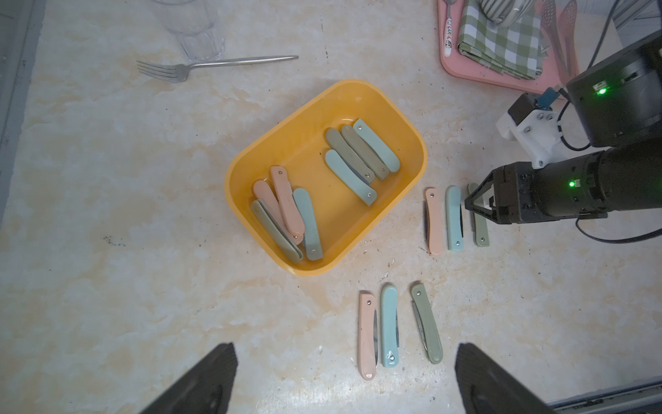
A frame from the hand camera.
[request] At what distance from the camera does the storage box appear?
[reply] around 318 millimetres
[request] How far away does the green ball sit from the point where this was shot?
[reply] no green ball in view
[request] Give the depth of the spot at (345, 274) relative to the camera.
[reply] around 317 millimetres
